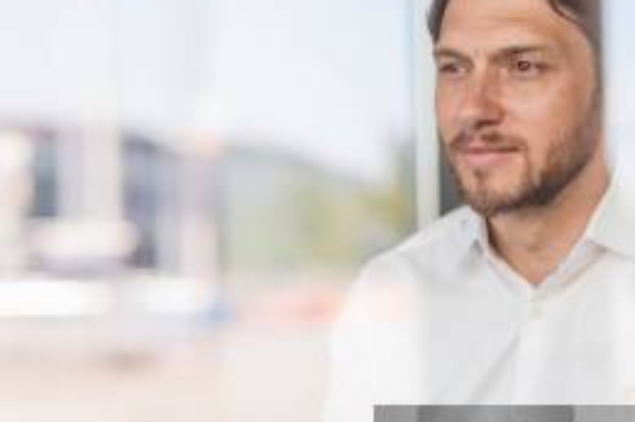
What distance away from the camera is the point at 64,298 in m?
10.7

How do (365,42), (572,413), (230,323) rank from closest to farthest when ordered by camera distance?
(572,413), (365,42), (230,323)

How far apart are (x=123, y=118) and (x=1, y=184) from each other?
2.67ft

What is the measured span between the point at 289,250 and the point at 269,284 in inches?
46.2

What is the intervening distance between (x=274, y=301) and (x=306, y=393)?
3.38 metres

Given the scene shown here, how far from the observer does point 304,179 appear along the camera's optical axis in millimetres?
7960

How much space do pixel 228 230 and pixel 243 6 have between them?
1324 millimetres

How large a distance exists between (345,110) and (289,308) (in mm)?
993

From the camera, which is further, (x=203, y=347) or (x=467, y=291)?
(x=203, y=347)

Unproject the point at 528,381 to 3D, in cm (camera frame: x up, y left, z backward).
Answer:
(-25, -30, -276)

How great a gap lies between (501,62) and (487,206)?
213 millimetres

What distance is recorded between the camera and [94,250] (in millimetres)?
10516

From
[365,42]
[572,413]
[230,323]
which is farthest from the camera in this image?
[230,323]

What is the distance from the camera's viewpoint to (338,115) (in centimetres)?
715

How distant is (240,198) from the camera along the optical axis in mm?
9212

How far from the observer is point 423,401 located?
2.83 metres

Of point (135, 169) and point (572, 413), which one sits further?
point (135, 169)

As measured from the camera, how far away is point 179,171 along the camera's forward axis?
33.1ft

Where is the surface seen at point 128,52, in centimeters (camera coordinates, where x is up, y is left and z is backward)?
(89, 106, -1074)

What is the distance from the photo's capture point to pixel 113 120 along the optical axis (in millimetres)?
10996

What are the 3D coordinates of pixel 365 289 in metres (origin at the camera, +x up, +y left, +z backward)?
(-0.13, -0.08, -3.15)

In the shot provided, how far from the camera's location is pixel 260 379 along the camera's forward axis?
8.75 meters

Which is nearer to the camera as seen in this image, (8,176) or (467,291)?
(467,291)
